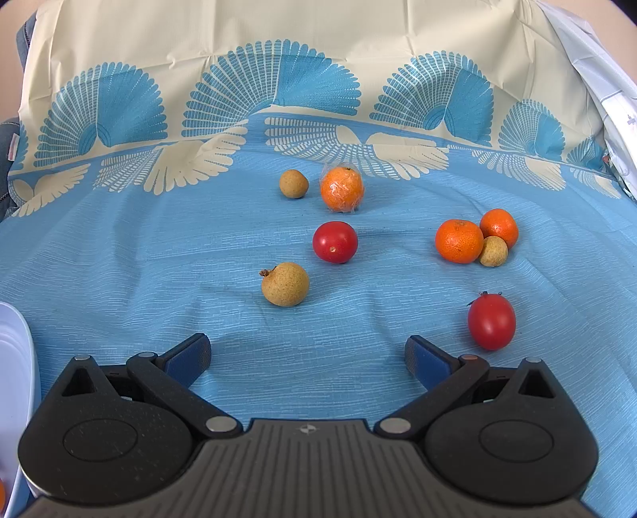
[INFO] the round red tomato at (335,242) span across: 3.0 cm
